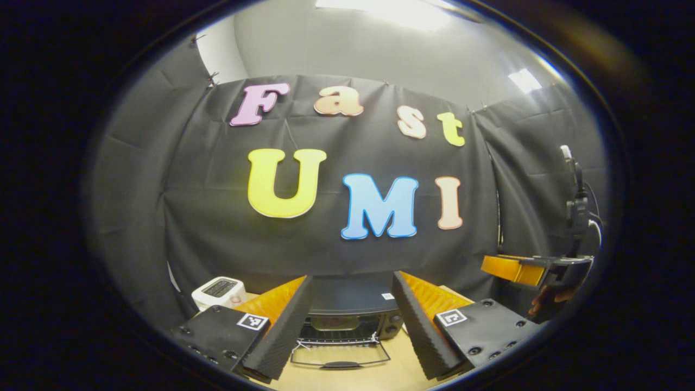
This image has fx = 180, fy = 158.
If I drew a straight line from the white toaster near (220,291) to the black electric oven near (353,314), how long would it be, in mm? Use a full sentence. The straight-line distance between the white toaster near (220,291) and the black electric oven near (353,314) is 449 mm.
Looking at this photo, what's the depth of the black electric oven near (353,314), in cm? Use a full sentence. The camera is separated from the black electric oven near (353,314) by 34.9 cm.
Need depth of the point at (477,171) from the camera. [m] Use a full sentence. The point at (477,171) has a depth from the camera of 0.894 m.
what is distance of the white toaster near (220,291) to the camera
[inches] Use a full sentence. The white toaster near (220,291) has a depth from the camera of 15.2 in.
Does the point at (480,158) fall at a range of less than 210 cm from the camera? Yes.
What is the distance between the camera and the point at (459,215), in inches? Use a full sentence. The camera is separated from the point at (459,215) by 32.7 in.
